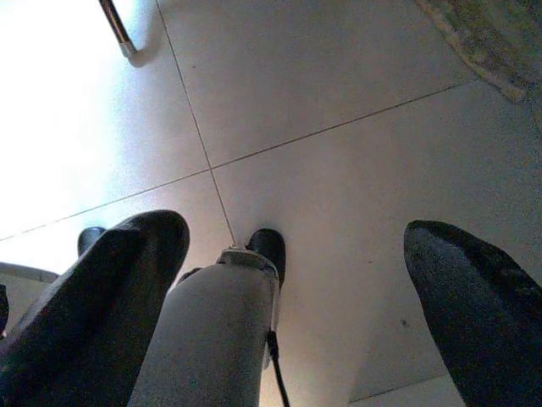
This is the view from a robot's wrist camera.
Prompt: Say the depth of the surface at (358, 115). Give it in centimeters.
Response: 59.4 cm

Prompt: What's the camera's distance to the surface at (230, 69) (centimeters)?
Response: 59.6 cm

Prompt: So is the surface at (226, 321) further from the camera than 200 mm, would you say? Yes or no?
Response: no

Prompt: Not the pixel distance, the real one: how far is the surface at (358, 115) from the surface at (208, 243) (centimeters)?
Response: 34.4 cm

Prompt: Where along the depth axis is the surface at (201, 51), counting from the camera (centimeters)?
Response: 59.7 cm

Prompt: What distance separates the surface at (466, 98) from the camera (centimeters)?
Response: 58.8 cm

